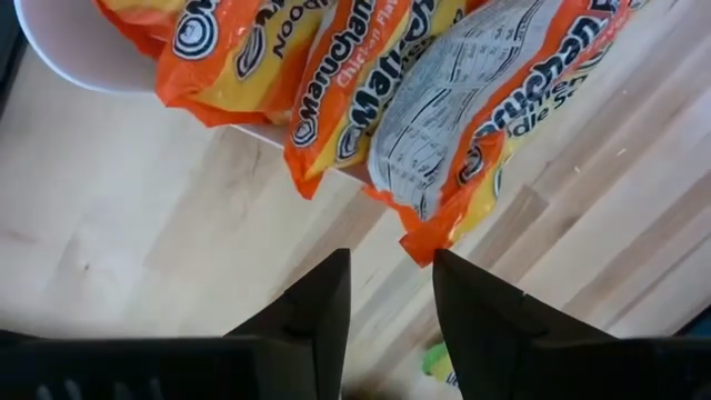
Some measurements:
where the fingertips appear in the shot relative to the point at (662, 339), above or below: above
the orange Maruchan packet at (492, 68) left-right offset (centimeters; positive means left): -3.1
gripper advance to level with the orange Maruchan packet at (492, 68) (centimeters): 2.0
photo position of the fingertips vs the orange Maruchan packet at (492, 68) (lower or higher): lower
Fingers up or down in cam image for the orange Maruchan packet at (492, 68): up
